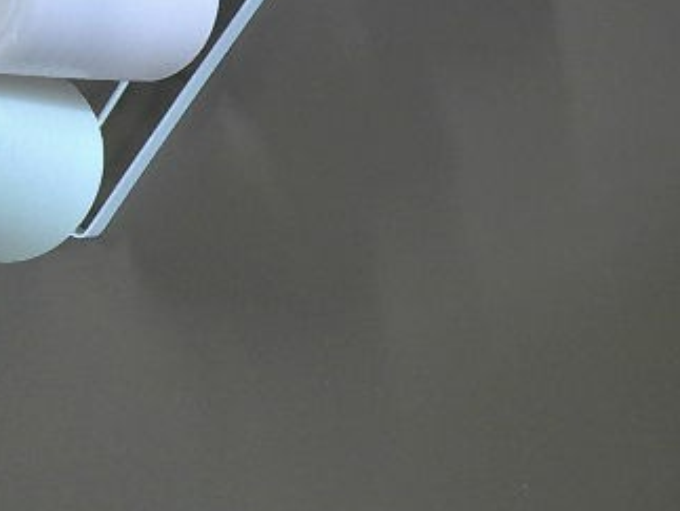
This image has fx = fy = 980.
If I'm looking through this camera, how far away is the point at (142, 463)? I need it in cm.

Maybe 47.4 cm.

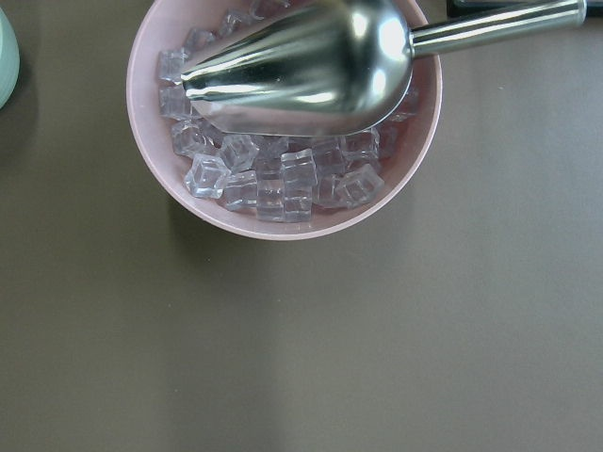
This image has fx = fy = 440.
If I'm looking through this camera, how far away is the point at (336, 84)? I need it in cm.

Maybe 26.4 cm.

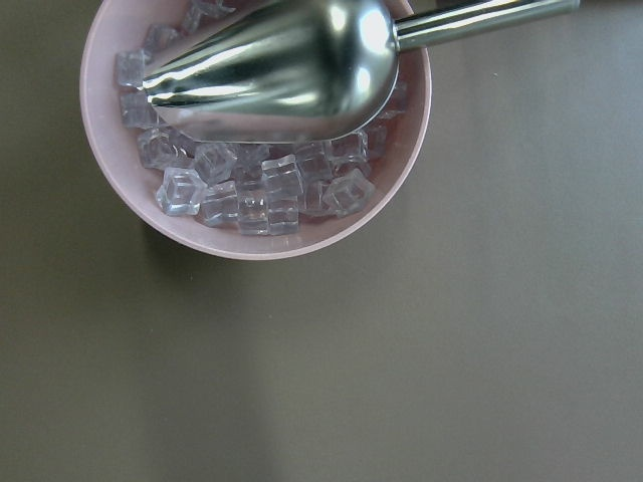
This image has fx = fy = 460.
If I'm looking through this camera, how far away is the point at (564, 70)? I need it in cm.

Maybe 36.7 cm.

